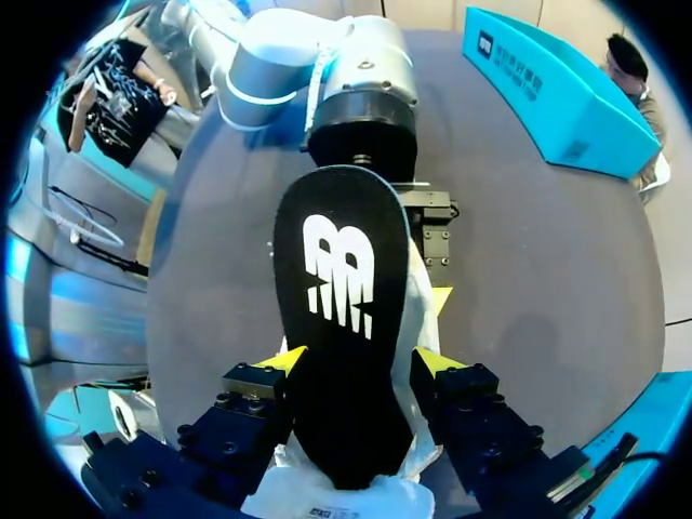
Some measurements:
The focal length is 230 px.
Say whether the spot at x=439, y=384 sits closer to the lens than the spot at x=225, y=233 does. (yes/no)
Yes
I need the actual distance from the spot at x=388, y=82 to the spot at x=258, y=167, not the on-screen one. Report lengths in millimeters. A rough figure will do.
distance from the spot at x=388, y=82 to the spot at x=258, y=167 is roughly 207 mm
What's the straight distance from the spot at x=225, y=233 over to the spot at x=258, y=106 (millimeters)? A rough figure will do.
As the crow flies, the spot at x=225, y=233 to the spot at x=258, y=106 is 164 mm.
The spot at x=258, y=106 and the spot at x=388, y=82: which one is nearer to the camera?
Between the spot at x=258, y=106 and the spot at x=388, y=82, the one more in the foreground is the spot at x=388, y=82.
